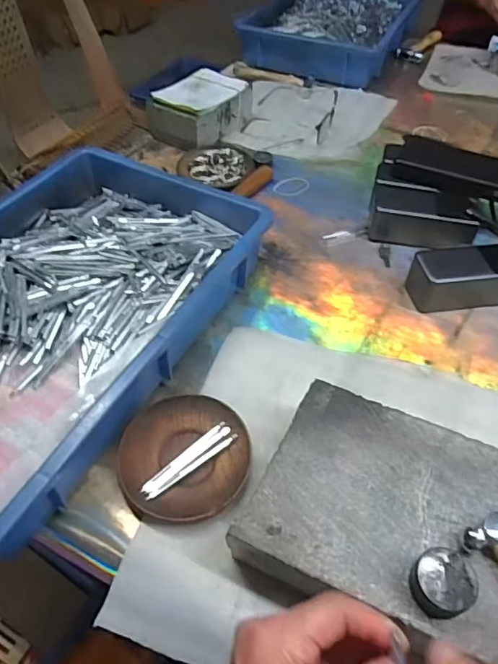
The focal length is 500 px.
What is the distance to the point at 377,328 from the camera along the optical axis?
54.8cm

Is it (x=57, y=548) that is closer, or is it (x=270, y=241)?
(x=57, y=548)

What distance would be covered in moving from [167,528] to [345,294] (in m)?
0.324

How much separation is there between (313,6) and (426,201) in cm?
73.6

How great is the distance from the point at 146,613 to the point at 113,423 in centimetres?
15.0

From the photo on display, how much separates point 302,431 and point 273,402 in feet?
0.279

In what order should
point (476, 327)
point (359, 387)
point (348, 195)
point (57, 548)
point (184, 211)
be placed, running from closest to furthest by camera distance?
point (57, 548) → point (359, 387) → point (476, 327) → point (184, 211) → point (348, 195)

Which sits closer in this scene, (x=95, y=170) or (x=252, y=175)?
(x=95, y=170)

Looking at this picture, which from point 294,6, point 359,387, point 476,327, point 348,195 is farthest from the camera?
point 294,6

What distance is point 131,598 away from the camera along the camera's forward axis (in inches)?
15.08

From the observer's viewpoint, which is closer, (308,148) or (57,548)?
(57,548)

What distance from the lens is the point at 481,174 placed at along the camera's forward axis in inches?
24.99

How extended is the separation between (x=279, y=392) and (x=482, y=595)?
0.235m

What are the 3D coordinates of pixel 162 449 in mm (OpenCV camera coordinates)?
(-78, 105, 448)

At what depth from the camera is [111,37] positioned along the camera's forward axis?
2.374 metres

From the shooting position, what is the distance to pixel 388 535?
35.3cm

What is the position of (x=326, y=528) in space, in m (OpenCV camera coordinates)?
(0.055, 0.140, 0.356)

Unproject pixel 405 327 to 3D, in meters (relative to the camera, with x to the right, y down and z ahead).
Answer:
(0.171, -0.005, 0.547)

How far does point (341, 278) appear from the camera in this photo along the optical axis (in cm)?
59.9

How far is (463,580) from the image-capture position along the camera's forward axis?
12.37 inches

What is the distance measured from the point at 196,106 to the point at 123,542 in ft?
2.016

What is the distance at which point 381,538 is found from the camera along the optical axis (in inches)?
13.83

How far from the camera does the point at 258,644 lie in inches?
9.33
